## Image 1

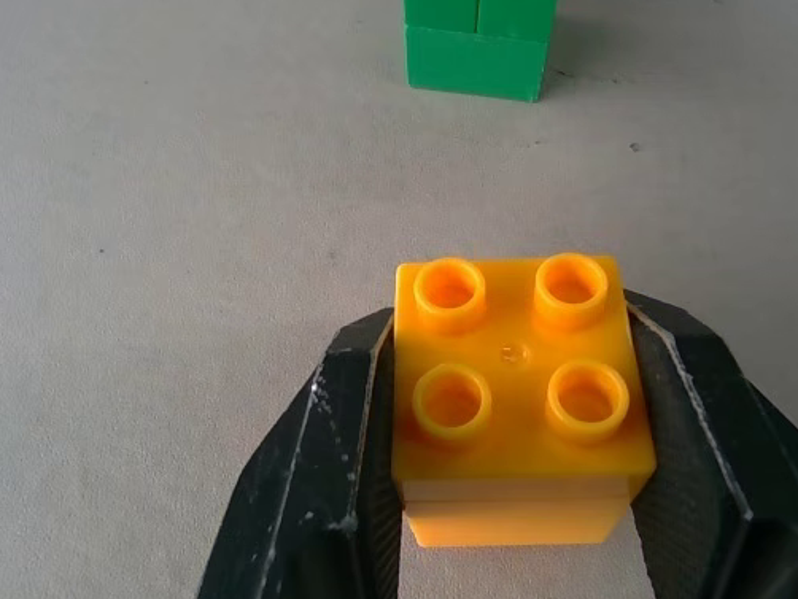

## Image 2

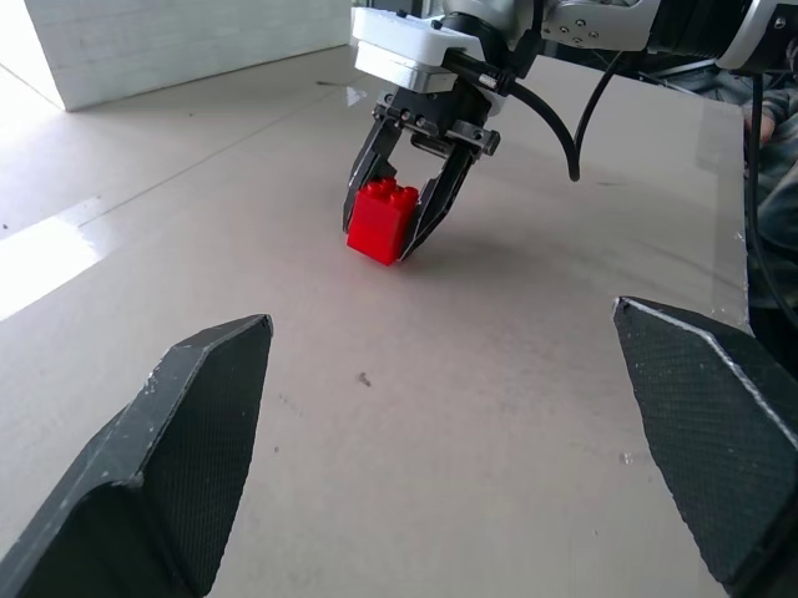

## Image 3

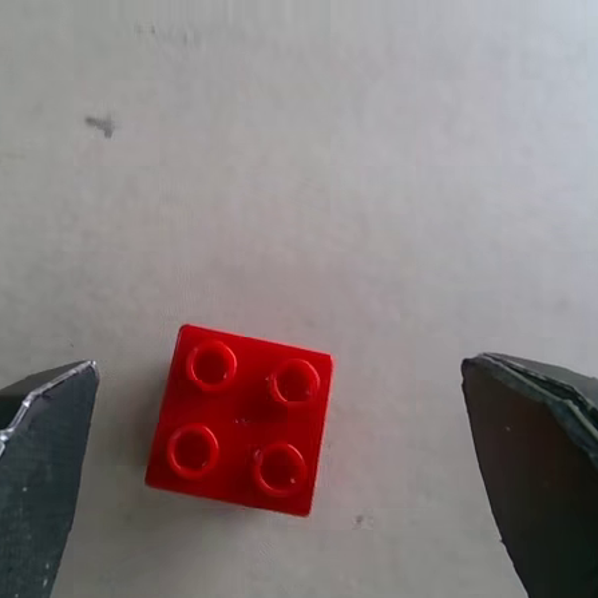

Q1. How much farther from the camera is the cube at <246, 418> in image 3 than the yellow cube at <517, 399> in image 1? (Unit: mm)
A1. 22 mm

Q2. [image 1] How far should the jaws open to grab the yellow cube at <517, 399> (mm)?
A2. 31 mm

